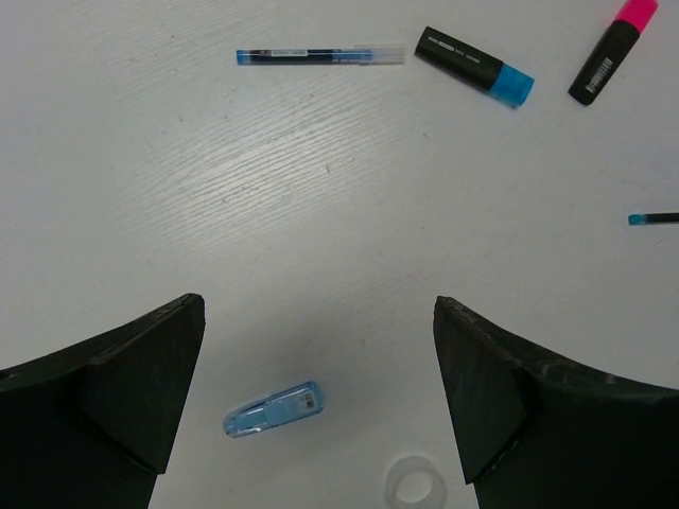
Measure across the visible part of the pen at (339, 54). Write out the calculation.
Physical size ≈ 14.2 cm
Endpoints: (237, 55), (404, 54)
Size in pixels = √((404 - 237)² + (55 - 54)²) = 167 px
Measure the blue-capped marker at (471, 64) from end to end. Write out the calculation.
Physical size ≈ 10.4 cm
Endpoints: (421, 37), (528, 95)
Size in pixels = √((528 - 421)² + (95 - 37)²) = 122 px
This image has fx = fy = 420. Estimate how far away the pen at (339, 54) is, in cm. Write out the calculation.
Distance from the camera = focal length × physical size / size in pixels = 420 × 14.2 / 167 = 35.7 cm
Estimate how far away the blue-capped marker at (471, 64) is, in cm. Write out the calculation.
Distance from the camera = focal length × physical size / size in pixels = 420 × 10.4 / 122 = 35.8 cm
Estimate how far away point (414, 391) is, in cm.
37.2
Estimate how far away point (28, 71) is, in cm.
32.3
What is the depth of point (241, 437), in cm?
35.6
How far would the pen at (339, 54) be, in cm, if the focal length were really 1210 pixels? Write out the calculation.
Distance from the camera = focal length × physical size / size in pixels = 1210 × 14.2 / 167 = 102.9 cm
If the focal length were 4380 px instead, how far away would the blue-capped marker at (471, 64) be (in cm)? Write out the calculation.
Distance from the camera = focal length × physical size / size in pixels = 4380 × 10.4 / 122 = 373.4 cm
